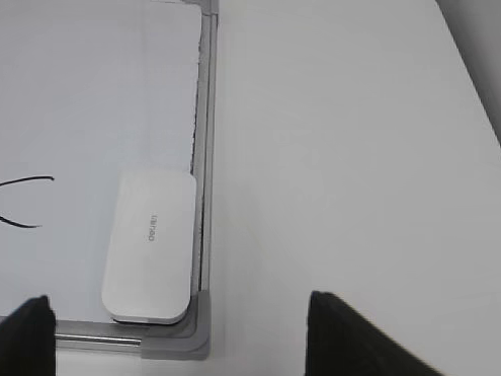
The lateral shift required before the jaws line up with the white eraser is 2cm to the left.
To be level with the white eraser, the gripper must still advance 21cm.
